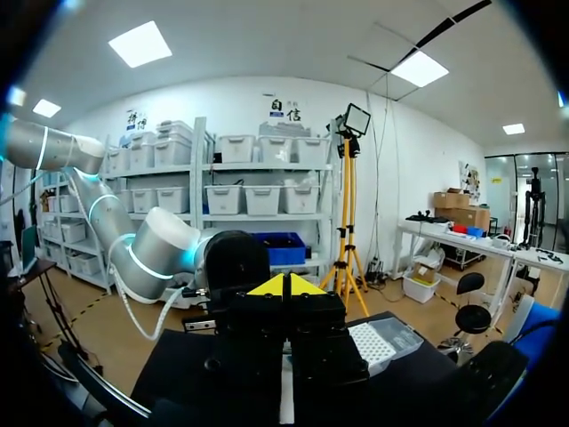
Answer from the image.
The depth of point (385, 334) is 0.3 m.
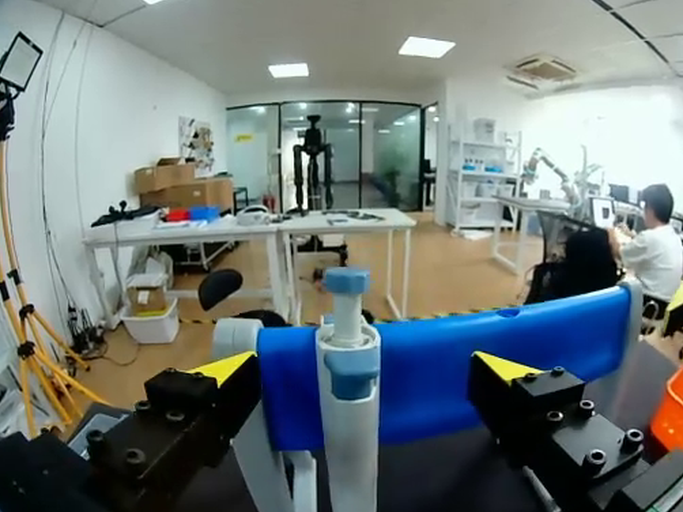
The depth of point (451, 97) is 3.9 m.
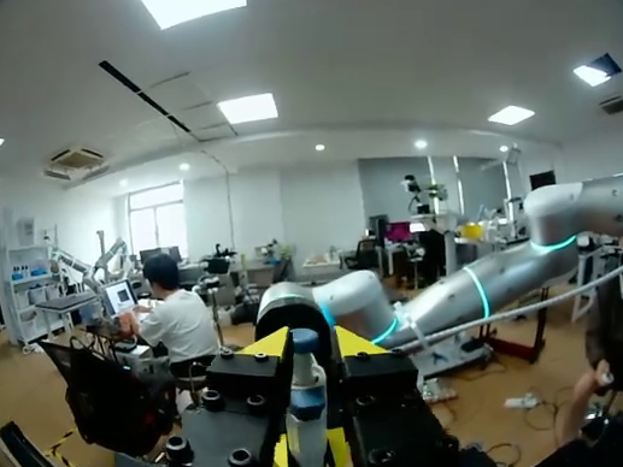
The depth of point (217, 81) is 1.9 m.
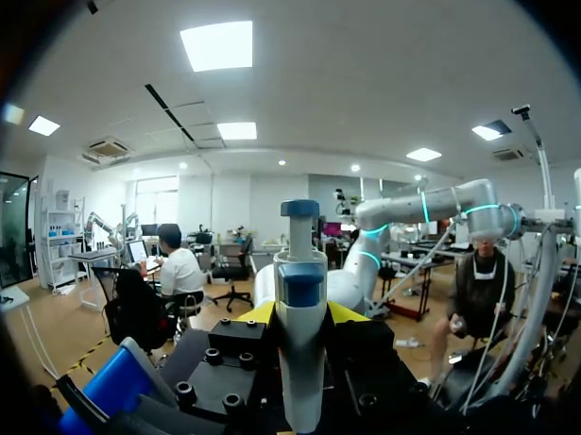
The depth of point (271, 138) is 3.4 m.
